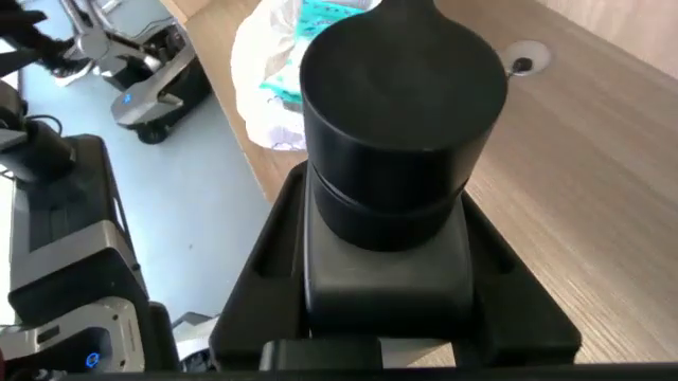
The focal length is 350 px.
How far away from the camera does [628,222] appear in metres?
0.343

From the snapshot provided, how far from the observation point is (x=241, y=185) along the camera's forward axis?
1442mm

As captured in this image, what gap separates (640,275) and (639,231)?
45 millimetres

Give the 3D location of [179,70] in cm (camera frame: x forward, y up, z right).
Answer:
(152.3, 53.0, -70.3)

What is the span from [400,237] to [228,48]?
2.348 ft

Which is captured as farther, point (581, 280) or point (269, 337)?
point (581, 280)

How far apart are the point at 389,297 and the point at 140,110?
1732 millimetres

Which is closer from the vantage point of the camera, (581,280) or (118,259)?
(581,280)

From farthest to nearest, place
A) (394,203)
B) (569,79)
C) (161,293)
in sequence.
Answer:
(161,293), (569,79), (394,203)

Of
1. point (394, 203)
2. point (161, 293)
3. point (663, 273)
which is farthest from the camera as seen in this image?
point (161, 293)

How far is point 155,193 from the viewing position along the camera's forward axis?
1.559m

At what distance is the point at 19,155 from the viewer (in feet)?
1.629

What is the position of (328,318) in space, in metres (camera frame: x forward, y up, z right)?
(0.075, -0.028, -0.002)

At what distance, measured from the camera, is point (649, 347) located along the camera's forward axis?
29.7 cm

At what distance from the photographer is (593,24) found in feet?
1.391

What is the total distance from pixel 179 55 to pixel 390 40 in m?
1.748

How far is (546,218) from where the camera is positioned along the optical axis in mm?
368

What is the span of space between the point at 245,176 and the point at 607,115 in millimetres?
1279

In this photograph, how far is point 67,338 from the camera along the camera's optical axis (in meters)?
0.421

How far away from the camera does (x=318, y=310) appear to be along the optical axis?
0.246 ft

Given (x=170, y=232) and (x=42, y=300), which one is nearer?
(x=42, y=300)

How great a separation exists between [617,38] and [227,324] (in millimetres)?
535

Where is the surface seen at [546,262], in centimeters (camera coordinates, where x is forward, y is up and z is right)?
(34.9, -7.5, 21.2)
